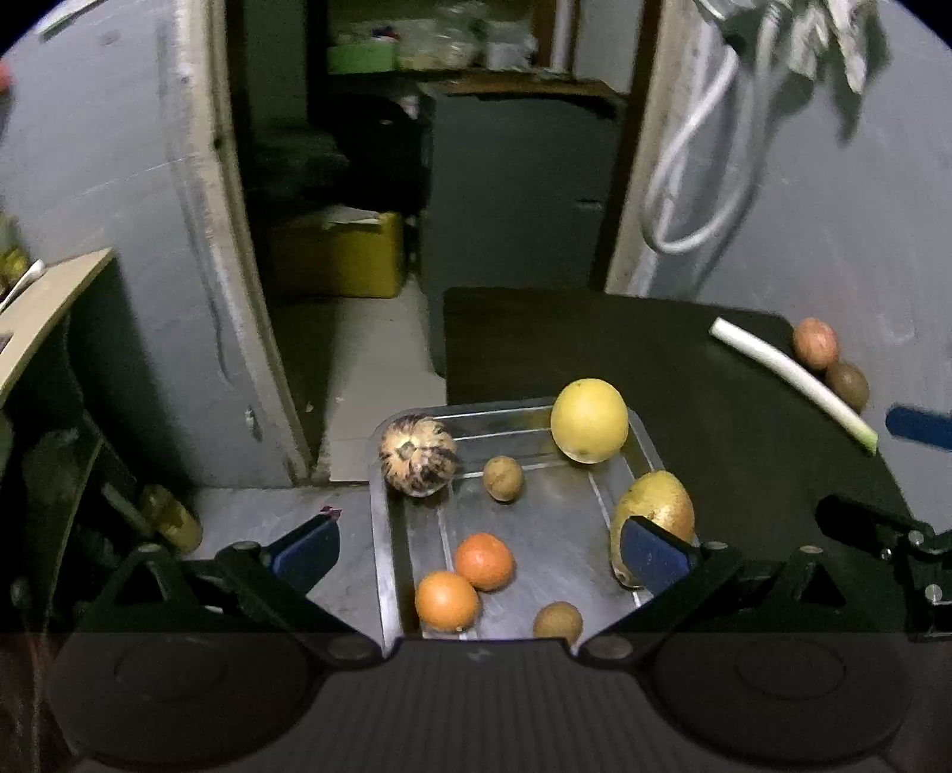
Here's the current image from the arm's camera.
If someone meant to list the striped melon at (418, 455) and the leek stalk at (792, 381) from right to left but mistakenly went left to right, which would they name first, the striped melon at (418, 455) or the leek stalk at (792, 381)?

the striped melon

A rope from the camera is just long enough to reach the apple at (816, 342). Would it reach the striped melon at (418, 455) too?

yes

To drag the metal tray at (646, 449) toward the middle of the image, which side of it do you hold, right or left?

left

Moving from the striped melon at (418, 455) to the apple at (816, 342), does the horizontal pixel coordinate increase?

yes

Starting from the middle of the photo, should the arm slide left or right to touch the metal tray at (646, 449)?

right

